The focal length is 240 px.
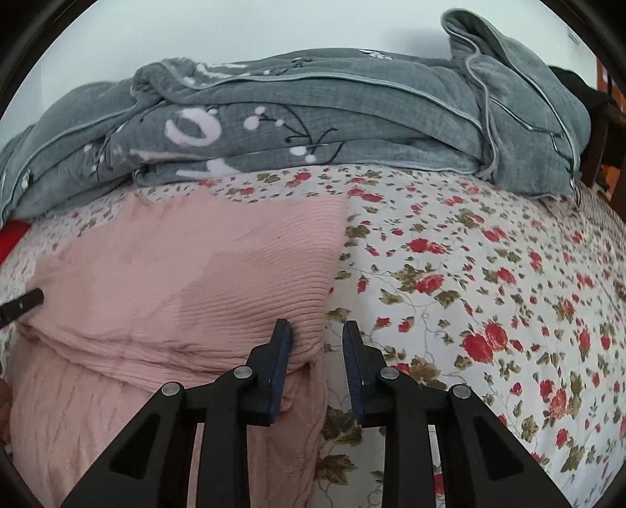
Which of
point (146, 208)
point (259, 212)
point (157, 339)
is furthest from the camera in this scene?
point (146, 208)

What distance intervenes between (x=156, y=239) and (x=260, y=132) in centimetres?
20.0

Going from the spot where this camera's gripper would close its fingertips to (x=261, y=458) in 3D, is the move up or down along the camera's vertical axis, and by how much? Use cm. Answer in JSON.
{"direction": "down", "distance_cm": 4.6}

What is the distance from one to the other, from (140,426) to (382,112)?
368 mm

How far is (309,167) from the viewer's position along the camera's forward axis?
0.312m

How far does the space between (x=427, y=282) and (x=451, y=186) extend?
20.6 centimetres

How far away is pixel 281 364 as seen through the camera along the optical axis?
87mm

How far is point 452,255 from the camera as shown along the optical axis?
7.17 inches

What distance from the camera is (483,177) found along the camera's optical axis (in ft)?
1.023

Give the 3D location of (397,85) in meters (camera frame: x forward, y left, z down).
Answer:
(0.245, -0.107, -0.243)

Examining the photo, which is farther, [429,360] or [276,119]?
[276,119]

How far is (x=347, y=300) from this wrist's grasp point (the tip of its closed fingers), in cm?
3.2

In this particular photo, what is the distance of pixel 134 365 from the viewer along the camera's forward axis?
103 millimetres

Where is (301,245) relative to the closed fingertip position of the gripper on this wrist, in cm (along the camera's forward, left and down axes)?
(2.2, 1.2, -4.9)

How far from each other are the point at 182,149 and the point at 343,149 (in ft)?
0.790

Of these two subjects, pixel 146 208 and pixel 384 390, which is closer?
pixel 384 390

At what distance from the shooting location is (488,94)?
9.16 inches

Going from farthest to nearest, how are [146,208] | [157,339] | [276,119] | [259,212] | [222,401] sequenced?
[276,119], [146,208], [259,212], [157,339], [222,401]

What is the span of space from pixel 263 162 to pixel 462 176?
30.4 cm

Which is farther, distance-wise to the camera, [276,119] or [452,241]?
[276,119]

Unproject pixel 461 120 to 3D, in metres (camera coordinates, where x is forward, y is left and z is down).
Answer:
(0.264, -0.215, -0.219)

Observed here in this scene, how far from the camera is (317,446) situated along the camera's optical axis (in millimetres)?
85

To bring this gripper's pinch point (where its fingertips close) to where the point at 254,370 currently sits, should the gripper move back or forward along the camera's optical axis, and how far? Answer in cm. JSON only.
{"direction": "back", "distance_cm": 5.3}

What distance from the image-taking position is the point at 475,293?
0.149m

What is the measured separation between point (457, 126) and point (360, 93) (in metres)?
0.154

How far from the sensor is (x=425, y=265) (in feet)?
0.569

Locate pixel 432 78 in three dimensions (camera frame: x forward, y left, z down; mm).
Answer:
(254, -176, -287)
